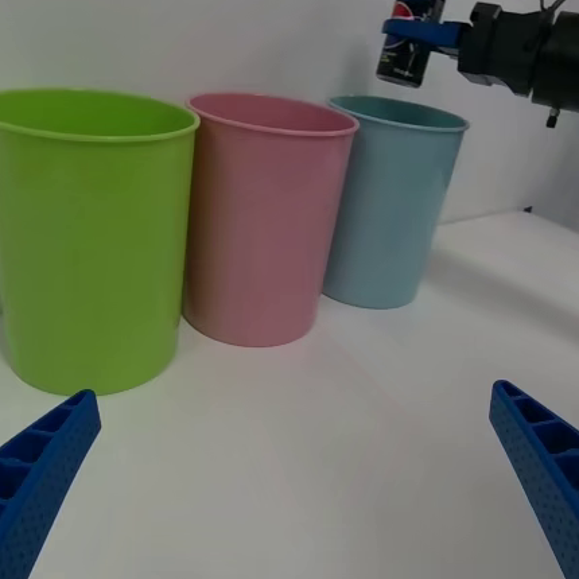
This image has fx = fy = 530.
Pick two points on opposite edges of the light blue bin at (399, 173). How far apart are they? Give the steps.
Actual span ≈ 24.6 cm
Edges: (392, 305), (399, 101)
Span in the image = √((399 - 392)² + (305 - 101)²) = 204 px
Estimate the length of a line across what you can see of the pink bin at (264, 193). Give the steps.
Actual span ≈ 26.0 cm
Edges: (266, 344), (274, 97)
Span in the image = √((274 - 266)² + (344 - 97)²) = 247 px
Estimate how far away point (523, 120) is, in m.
0.936
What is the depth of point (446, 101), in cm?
77.4
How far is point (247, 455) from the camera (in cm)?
38.5
